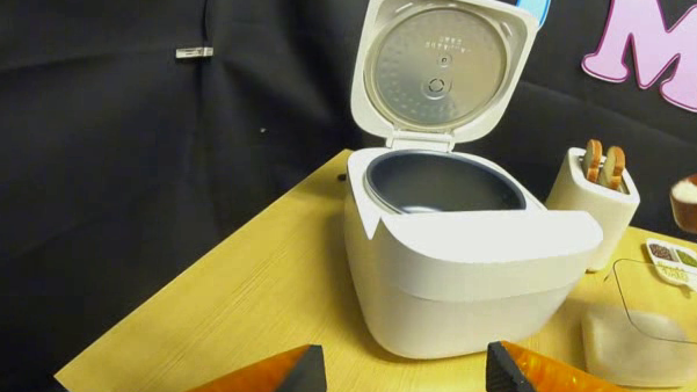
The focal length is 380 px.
- white toaster position in the image: column 594, row 196
- white rice cooker pixel: column 469, row 268
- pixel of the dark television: no dark television in view
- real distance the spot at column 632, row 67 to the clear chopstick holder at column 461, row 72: not visible
- rice container (x, y): column 643, row 326
